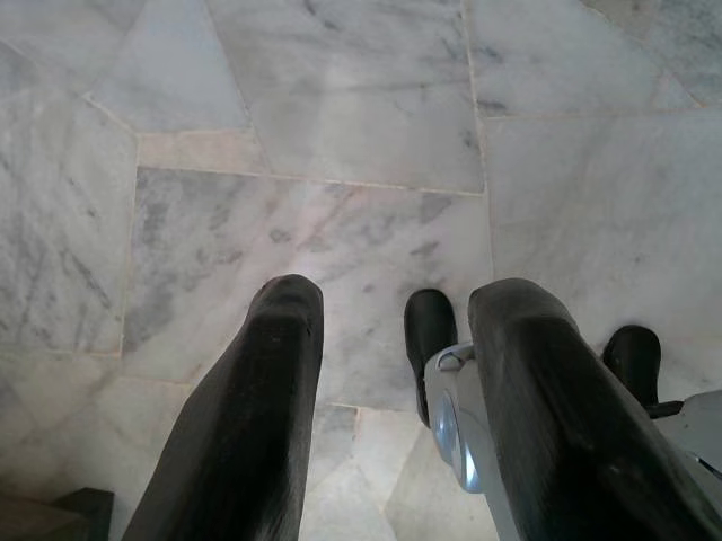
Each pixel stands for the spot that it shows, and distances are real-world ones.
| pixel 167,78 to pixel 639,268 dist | 709 mm |
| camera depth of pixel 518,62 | 612 mm |
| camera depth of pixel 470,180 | 621 mm |
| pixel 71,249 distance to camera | 672 mm |
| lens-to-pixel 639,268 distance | 613 mm |
